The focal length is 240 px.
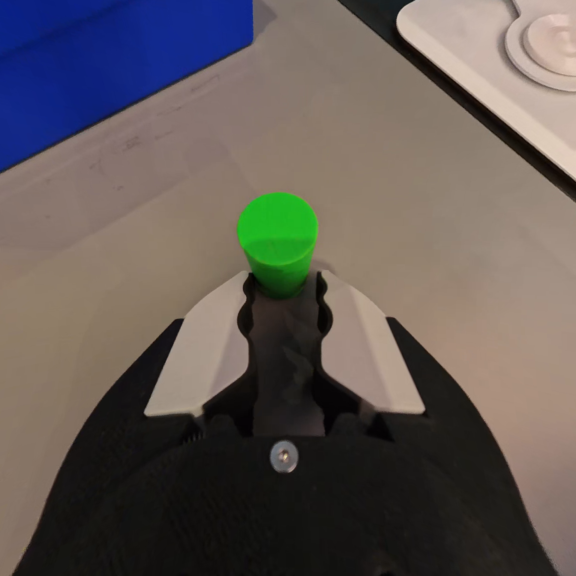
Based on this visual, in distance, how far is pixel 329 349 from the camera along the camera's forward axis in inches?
3.18

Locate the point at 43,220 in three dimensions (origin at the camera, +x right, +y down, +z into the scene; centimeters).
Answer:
(-16.1, -4.4, 16.0)

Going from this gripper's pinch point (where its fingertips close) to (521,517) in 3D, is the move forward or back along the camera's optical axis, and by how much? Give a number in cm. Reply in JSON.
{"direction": "back", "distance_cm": 9.9}

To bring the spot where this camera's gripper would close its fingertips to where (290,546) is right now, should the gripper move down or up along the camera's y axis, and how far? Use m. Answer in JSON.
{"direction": "down", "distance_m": 0.049}

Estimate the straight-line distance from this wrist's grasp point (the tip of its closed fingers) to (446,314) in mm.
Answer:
99

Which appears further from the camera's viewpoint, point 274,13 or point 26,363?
point 274,13

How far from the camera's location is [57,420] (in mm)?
129

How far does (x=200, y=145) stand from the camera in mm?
176

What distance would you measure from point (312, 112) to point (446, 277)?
6.04 inches

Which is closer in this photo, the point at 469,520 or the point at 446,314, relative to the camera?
the point at 469,520

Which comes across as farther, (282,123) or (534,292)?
(282,123)

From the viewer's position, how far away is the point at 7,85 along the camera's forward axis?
13.6cm

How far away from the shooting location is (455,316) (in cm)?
14.4

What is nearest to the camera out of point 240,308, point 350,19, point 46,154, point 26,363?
point 240,308

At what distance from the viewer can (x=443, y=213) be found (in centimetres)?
16.2

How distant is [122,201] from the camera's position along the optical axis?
16.3 cm

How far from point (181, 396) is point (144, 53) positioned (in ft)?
0.72

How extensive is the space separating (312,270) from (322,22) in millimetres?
226

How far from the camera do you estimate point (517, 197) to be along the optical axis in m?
0.17

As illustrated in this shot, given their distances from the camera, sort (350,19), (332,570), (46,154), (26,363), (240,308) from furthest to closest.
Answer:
(350,19)
(46,154)
(26,363)
(240,308)
(332,570)

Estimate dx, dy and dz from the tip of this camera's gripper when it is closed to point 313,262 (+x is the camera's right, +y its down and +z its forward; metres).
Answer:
(0.017, -0.010, 0.008)

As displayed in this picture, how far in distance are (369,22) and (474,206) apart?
0.19 meters

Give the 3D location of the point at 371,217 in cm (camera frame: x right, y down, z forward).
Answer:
(5.6, -4.7, 16.1)

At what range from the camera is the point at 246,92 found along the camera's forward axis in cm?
18.9

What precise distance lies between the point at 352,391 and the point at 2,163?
0.848 feet

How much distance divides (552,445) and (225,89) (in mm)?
309

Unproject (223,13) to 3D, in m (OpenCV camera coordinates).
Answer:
(-0.046, -0.194, 0.170)
